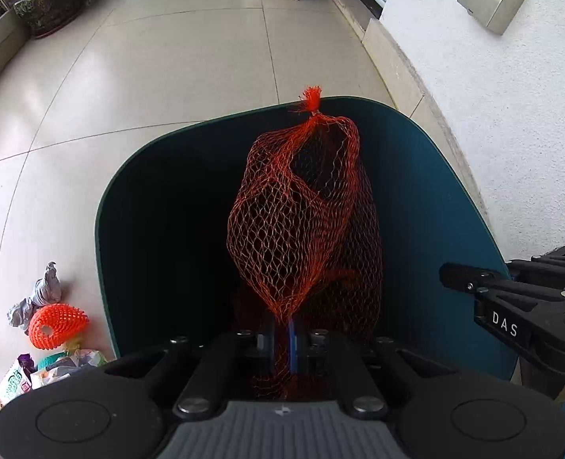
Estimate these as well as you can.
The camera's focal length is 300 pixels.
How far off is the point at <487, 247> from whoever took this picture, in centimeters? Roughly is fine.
Close to 16cm.
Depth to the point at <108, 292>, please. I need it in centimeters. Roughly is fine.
Roughly 12cm from the viewpoint.
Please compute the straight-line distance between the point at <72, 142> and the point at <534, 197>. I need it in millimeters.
Best guess: 829mm.
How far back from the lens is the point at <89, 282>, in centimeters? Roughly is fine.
Somewhere near 39cm.
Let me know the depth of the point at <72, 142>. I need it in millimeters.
Depth: 494mm.
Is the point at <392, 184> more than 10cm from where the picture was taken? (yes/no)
yes
